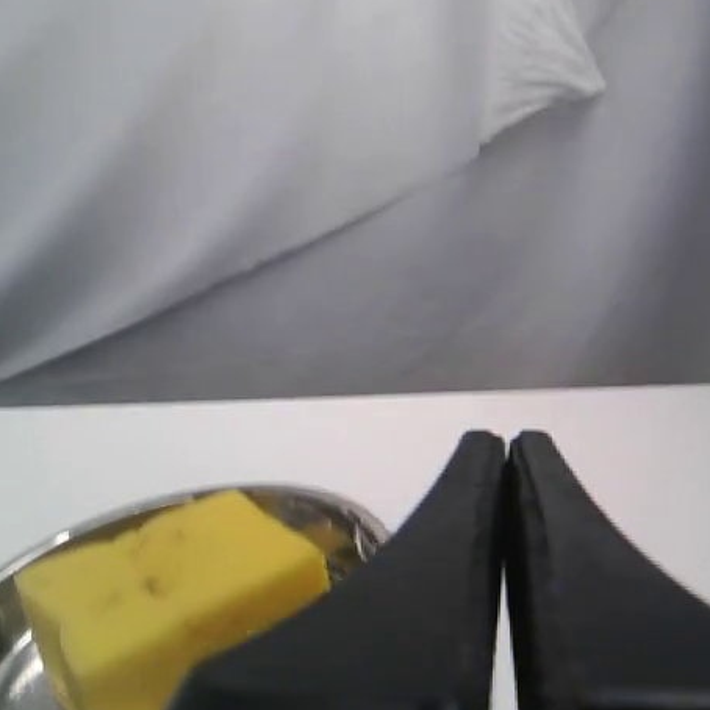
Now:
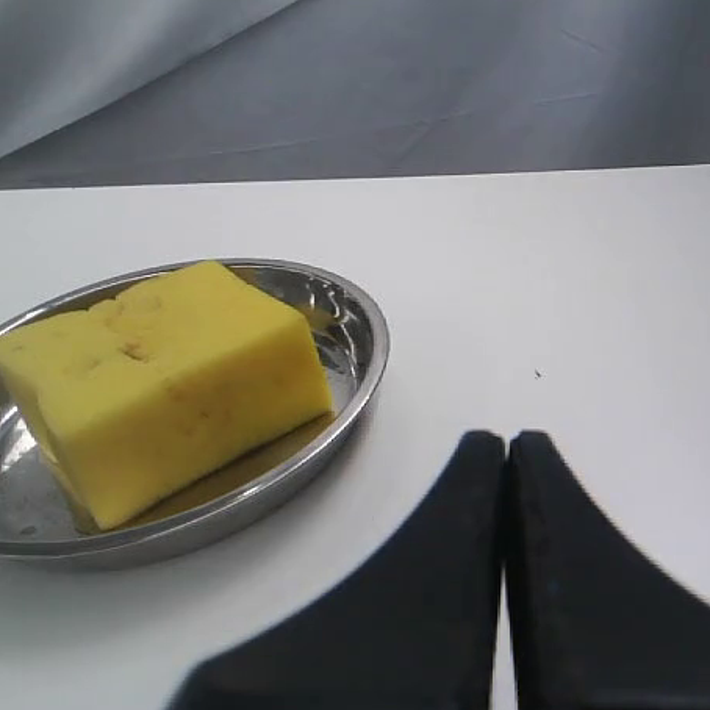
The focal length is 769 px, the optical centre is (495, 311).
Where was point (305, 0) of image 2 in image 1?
[332, 231]
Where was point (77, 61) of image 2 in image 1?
[118, 284]
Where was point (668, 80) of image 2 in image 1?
[666, 298]
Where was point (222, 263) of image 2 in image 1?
[244, 492]
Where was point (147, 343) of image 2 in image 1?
[168, 576]
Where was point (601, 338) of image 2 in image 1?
hidden
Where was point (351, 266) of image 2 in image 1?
[364, 488]
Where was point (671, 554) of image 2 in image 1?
out of view
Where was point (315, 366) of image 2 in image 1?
hidden
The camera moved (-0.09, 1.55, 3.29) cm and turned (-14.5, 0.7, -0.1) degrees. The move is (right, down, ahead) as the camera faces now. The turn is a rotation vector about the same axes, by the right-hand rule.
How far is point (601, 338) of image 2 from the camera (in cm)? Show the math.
In image 1: hidden, so can't triangulate
Estimated depth ≈ 46.1 cm
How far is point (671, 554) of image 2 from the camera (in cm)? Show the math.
In image 1: out of view, so can't triangulate
Estimated depth ≈ 32.8 cm
